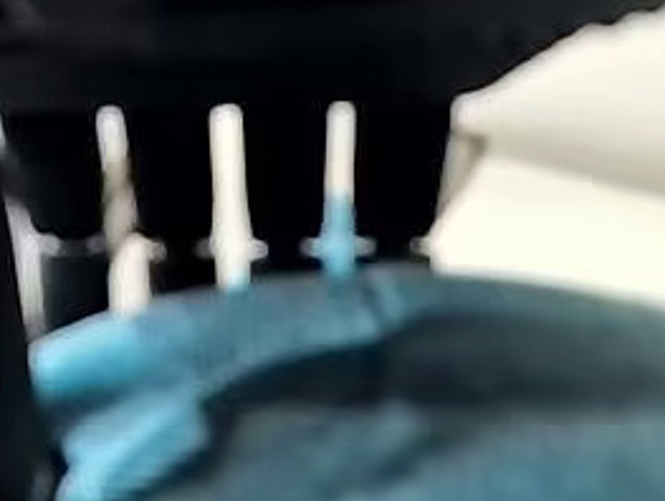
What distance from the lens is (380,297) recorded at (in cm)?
11.2

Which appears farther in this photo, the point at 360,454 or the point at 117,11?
the point at 360,454

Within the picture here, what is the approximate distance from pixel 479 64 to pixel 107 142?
63 mm

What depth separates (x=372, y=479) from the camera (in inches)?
3.30

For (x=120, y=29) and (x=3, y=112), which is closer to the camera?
(x=120, y=29)

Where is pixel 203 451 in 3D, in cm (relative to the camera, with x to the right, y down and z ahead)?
(-1.5, 2.4, 8.8)

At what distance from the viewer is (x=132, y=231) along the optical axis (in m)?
0.130

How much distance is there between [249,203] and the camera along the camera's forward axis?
12.9 cm

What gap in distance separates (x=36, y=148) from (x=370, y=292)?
5.5 centimetres

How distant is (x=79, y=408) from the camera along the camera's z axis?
3.85 inches

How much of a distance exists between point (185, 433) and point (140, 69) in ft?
0.139

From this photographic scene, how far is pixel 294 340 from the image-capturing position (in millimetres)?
106

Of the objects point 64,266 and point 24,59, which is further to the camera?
point 64,266

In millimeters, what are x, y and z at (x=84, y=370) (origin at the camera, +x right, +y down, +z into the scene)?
(-34, 17, 102)

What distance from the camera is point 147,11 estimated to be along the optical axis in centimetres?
6.6

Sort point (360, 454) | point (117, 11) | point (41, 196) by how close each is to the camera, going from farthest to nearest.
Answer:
1. point (41, 196)
2. point (360, 454)
3. point (117, 11)

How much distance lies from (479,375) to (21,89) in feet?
0.214

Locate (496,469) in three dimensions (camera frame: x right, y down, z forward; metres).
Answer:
(0.018, 0.024, 0.085)

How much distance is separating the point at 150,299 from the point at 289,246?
2.7 centimetres

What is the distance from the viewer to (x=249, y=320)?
109 mm

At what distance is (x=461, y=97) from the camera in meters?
0.098

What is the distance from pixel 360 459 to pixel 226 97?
4.5 centimetres

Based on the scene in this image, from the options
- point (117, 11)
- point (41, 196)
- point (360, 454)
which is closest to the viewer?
point (117, 11)
